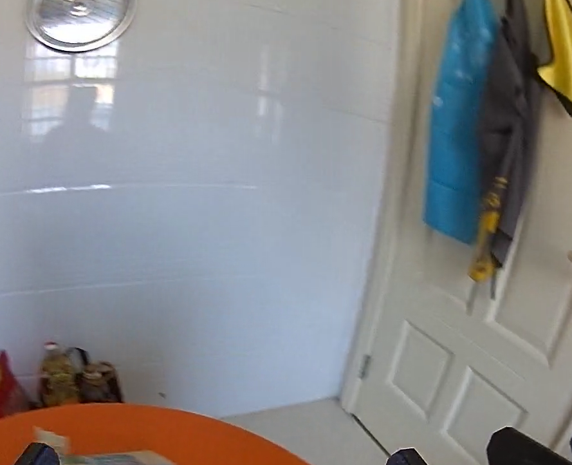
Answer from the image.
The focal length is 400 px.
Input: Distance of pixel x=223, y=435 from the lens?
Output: 45.1 centimetres
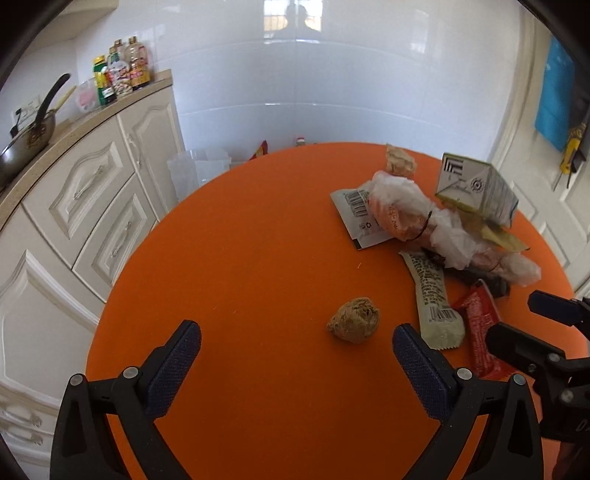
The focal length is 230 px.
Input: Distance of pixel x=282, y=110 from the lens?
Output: 89.6 centimetres
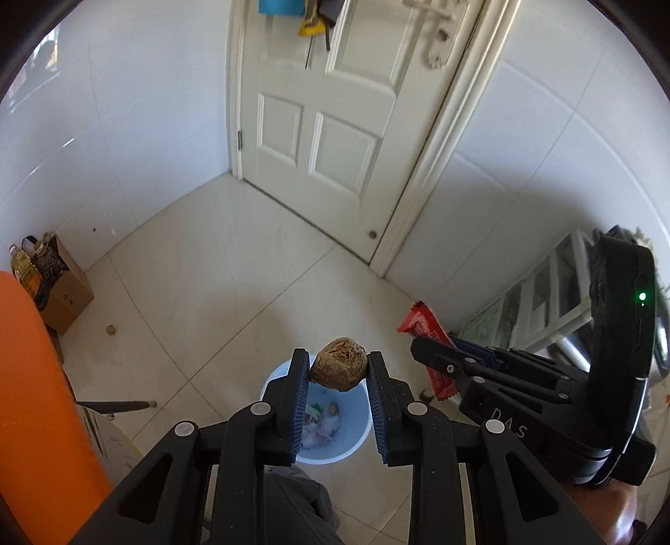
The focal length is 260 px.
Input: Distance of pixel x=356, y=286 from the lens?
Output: 102.9 centimetres
